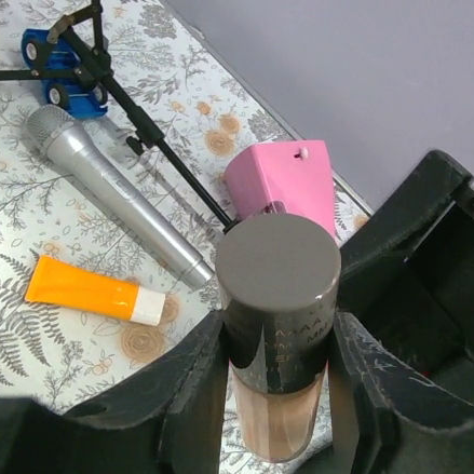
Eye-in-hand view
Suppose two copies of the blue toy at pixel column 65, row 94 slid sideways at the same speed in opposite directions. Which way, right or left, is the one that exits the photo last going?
right

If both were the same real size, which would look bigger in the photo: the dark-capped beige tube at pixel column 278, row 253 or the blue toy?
the dark-capped beige tube

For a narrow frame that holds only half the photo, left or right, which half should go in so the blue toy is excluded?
right

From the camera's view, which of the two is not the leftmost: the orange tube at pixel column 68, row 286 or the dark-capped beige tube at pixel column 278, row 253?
the dark-capped beige tube

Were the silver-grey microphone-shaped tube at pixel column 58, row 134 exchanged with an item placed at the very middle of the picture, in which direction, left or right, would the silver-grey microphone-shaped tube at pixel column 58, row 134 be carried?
right

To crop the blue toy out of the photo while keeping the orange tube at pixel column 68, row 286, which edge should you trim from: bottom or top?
top

